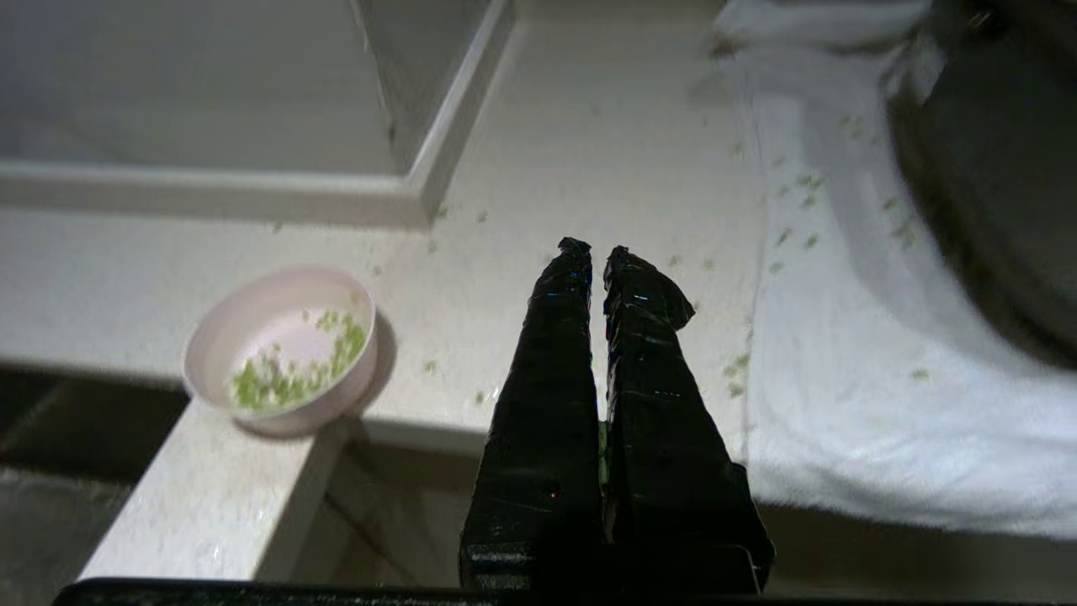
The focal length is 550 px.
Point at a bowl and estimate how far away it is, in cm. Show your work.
Pixel: (263, 343)
Edges: (242, 425), (334, 269)
Span in pixels = sqrt((334 - 242)^2 + (425 - 269)^2) = 181 px
True span: about 11.4 cm
Distance from the camera = focal length * true span / span in pixels = 550 * 11.4 / 181 = 34.6 cm
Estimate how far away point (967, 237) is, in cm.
40.5
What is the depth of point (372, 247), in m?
0.45
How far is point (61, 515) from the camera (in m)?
0.52
